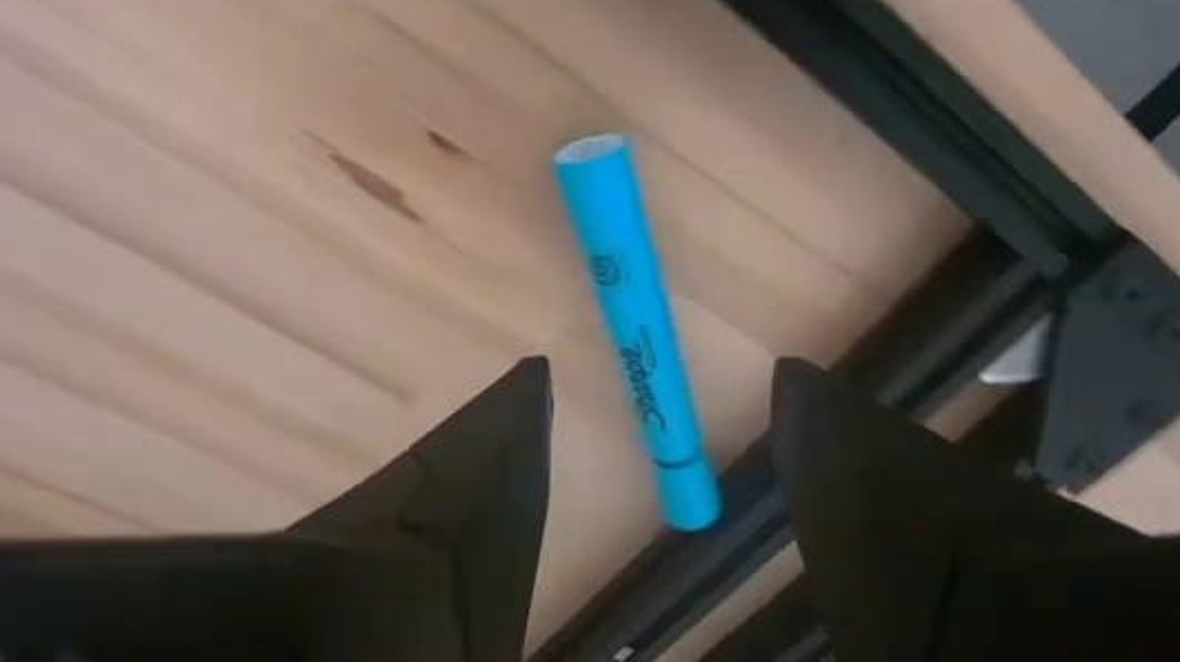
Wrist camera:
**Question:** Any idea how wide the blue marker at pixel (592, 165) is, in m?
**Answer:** 0.015

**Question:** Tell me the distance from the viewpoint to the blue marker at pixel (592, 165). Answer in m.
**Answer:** 0.159

